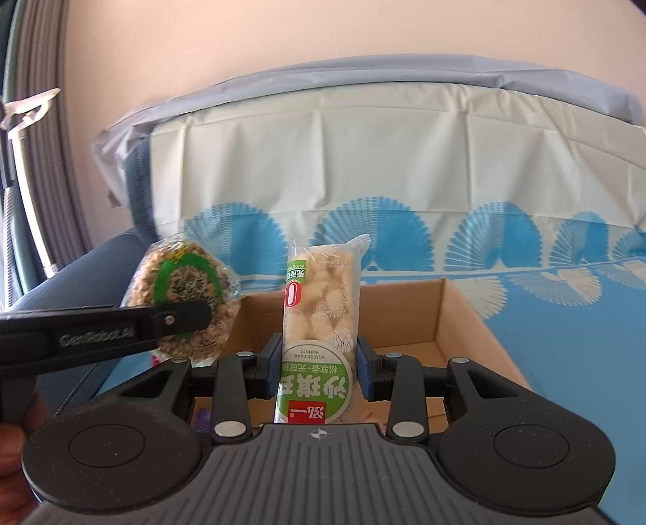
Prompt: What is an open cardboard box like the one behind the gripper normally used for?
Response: Holding, storing or shipping things.

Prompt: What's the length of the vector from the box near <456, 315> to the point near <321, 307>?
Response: Looks like 10.5 in.

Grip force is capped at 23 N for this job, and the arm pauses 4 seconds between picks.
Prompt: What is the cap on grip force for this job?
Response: 23 N

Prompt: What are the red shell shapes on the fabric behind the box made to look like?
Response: The shell shapes are blue and white, not red.

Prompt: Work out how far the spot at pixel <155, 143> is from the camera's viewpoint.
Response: Approximately 23.2 in.

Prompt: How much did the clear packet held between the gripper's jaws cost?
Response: I can't tell its price from the photo.

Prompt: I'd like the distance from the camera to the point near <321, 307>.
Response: The camera is 5.2 in from the point near <321, 307>.

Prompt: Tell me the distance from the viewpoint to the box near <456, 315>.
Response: Roughly 13.3 in.

